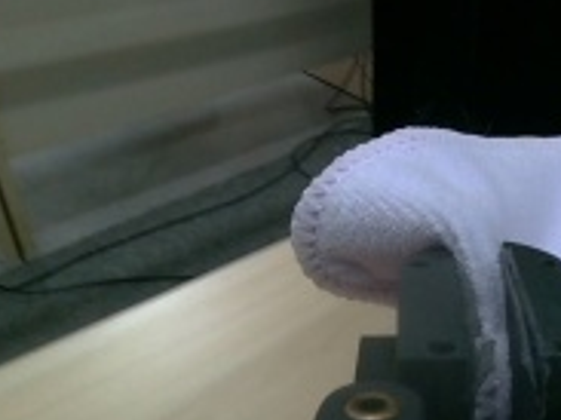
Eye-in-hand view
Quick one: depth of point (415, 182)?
0.11 m
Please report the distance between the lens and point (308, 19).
1.83 m
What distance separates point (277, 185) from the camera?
1.84 m
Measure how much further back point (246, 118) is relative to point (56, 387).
1.72 m
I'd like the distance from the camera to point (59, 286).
1.50 m
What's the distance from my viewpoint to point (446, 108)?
1.46 m
